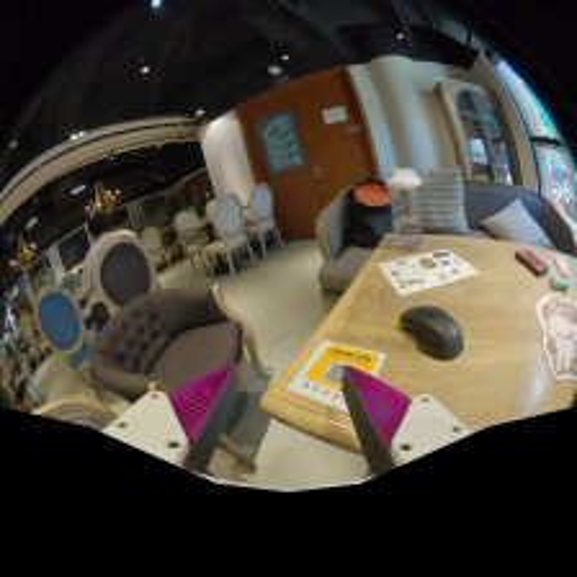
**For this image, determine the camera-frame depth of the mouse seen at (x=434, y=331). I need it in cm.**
25.4

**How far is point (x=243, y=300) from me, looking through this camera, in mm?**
2313

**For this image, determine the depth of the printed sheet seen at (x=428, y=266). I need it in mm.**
459

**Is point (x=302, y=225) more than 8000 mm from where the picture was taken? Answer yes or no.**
no

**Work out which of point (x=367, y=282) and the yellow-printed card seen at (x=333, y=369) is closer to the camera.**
yellow-printed card seen at (x=333, y=369)

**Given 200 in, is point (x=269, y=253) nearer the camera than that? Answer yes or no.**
yes

